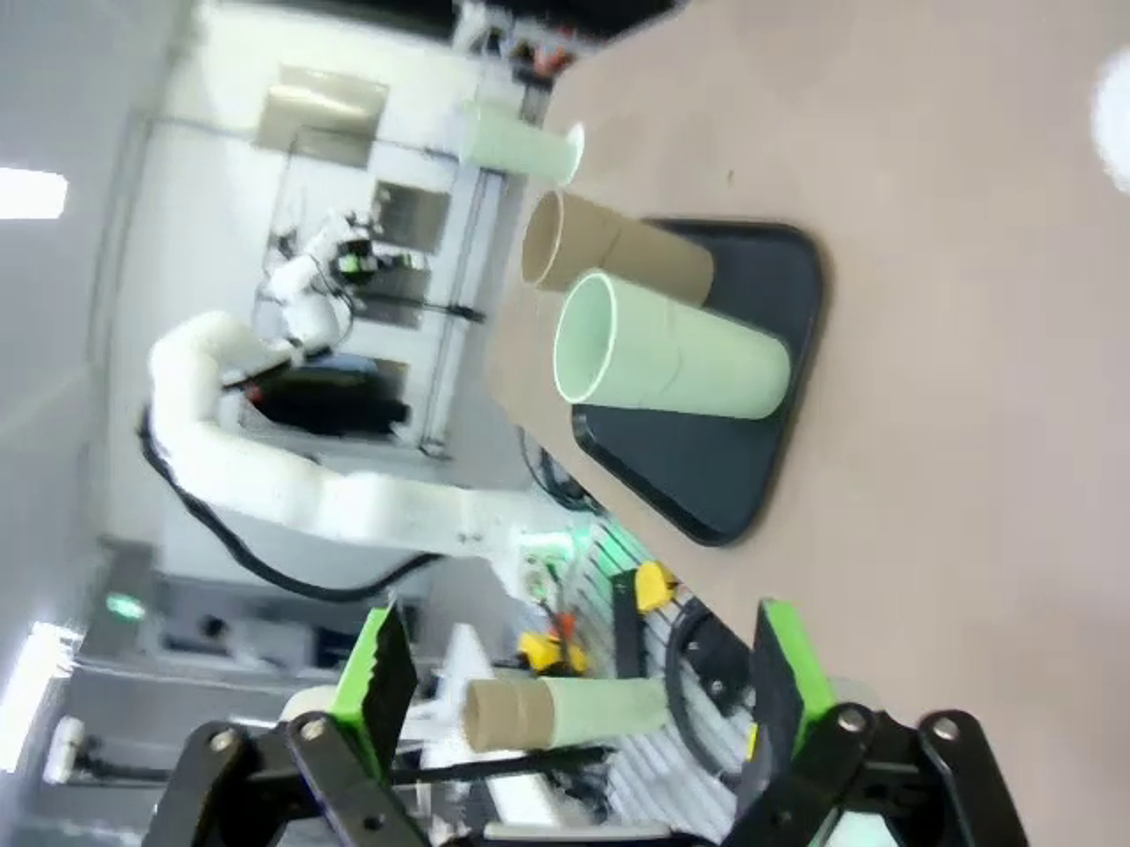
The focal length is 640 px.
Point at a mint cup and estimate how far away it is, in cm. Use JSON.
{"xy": [632, 348], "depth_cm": 38.1}
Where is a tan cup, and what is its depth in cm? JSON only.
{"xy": [574, 237], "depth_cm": 47.9}
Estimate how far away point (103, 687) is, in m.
2.800
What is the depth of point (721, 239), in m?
0.539
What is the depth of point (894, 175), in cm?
37.3
